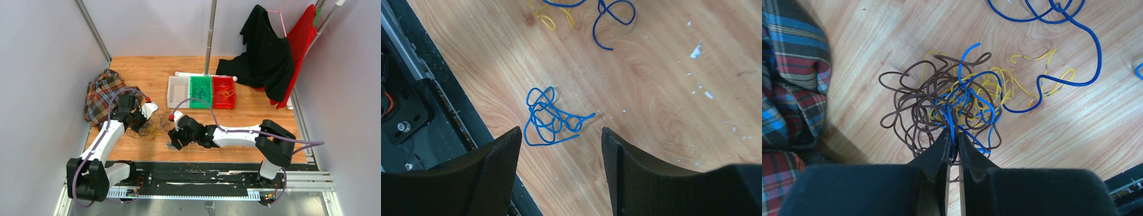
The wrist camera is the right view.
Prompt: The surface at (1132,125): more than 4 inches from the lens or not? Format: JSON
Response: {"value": true}

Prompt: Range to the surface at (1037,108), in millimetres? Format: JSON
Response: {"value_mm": 188}

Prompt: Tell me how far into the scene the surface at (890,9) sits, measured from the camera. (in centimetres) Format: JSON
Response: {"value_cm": 17.7}

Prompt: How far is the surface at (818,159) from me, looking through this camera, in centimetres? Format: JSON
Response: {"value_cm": 24.1}

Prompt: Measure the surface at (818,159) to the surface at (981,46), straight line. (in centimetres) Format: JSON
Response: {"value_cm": 23.9}

